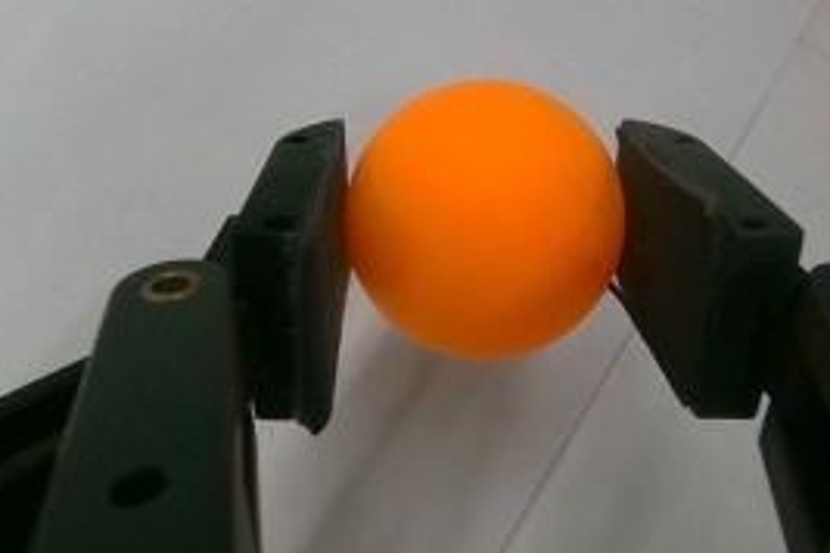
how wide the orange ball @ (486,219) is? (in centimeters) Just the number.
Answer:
3.9
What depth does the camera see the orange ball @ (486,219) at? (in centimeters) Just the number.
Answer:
8.3
